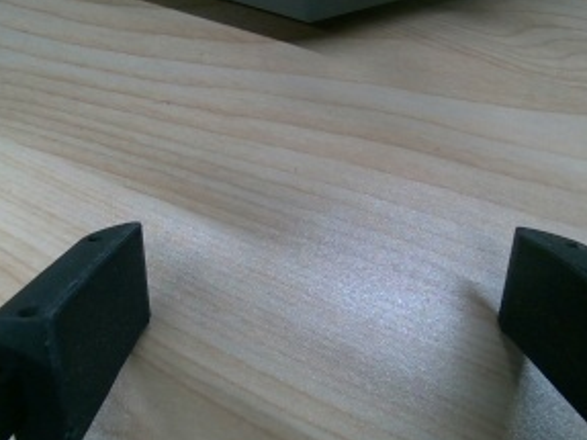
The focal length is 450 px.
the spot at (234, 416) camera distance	0.116 m.
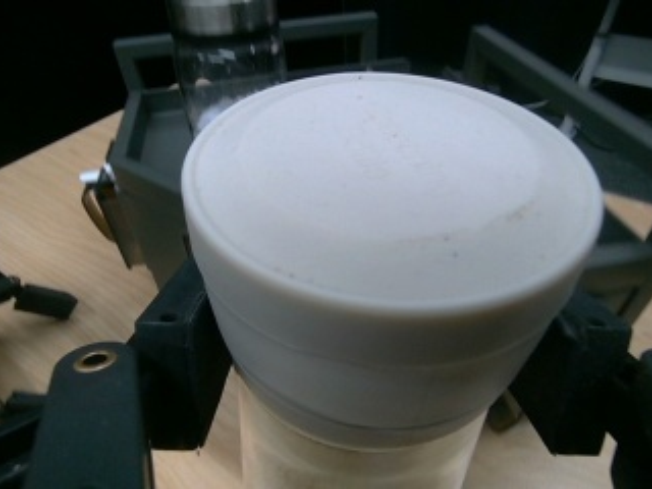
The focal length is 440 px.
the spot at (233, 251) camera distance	0.054 m.
